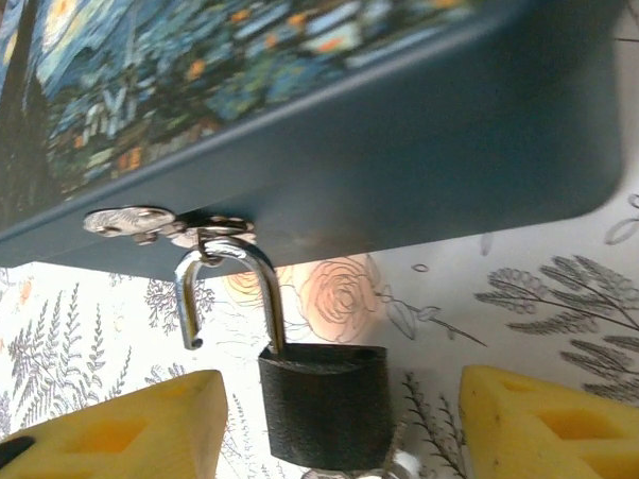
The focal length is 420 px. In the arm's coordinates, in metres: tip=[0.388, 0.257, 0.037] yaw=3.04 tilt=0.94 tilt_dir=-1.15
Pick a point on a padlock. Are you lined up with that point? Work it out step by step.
Padlock: pixel (324, 399)
Where the gripper would land if lowered vertically: (342, 387)
Error right in the picture ≈ -0.003 m
Error up in the picture ≈ -0.002 m
Picture right, in the arm's axes = (cos(yaw), sin(yaw)) = (cos(3.04), sin(3.04)) = (-0.995, 0.101)
Picture up, in the arm's axes = (-sin(yaw), cos(yaw)) = (-0.101, -0.995)
Move = error right × picture right + error up × picture up = -0.003 × (-0.995, 0.101) + (-0.002) × (-0.101, -0.995) = (0.003, 0.002) m
New position = tip + move = (0.388, 0.257) + (0.003, 0.002) = (0.391, 0.259) m
Length of the move = √(0.003² + 0.002²) = 0.004 m
Lined up (within 0.02 m)? 0.004 < 0.02, so yes
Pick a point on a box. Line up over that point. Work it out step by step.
Box: pixel (366, 134)
Where the gripper would land if lowered vertically: (342, 387)
Error right in the picture ≈ 0.034 m
Error up in the picture ≈ 0.030 m
Picture right, in the arm's axes = (cos(yaw), sin(yaw)) = (cos(3.04), sin(3.04)) = (-0.995, 0.101)
Picture up, in the arm's axes = (-sin(yaw), cos(yaw)) = (-0.101, -0.995)
Move = error right × picture right + error up × picture up = 0.034 × (-0.995, 0.101) + 0.030 × (-0.101, -0.995) = (-0.037, -0.026) m
New position = tip + move = (0.388, 0.257) + (-0.037, -0.026) = (0.351, 0.231) m
Length of the move = √((-0.037)² + (-0.026)²) = 0.045 m
Lined up before moving (within 0.02 m)? 0.045 ≥ 0.02, so no
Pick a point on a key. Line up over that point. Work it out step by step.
Key: pixel (391, 465)
Where the gripper would land if lowered vertically: (342, 387)
Error right in the picture ≈ 0.000 m
Error up in the picture ≈ -0.019 m
Picture right, in the arm's axes = (cos(yaw), sin(yaw)) = (cos(3.04), sin(3.04)) = (-0.995, 0.101)
Picture up, in the arm's axes = (-sin(yaw), cos(yaw)) = (-0.101, -0.995)
Move = error right × picture right + error up × picture up = 0.000 × (-0.995, 0.101) + (-0.019) × (-0.101, -0.995) = (0.002, 0.019) m
New position = tip + move = (0.388, 0.257) + (0.002, 0.019) = (0.390, 0.276) m
Length of the move = √(0.002² + 0.019²) = 0.019 m
Lined up before moving (within 0.02 m)? 0.019 < 0.02, so yes
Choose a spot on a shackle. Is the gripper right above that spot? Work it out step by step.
Shackle: pixel (224, 283)
Where the gripper would land if lowered vertically: (342, 387)
Error right in the picture ≈ -0.068 m
Error up in the picture ≈ 0.037 m
Picture right, in the arm's axes = (cos(yaw), sin(yaw)) = (cos(3.04), sin(3.04)) = (-0.995, 0.101)
Picture up, in the arm's axes = (-sin(yaw), cos(yaw)) = (-0.101, -0.995)
Move = error right × picture right + error up × picture up = -0.068 × (-0.995, 0.101) + 0.037 × (-0.101, -0.995) = (0.064, -0.044) m
New position = tip + move = (0.388, 0.257) + (0.064, -0.044) = (0.452, 0.213) m
Length of the move = √(0.064² + (-0.044)²) = 0.078 m
Lined up (within 0.02 m)? 0.078 ≥ 0.02, so no
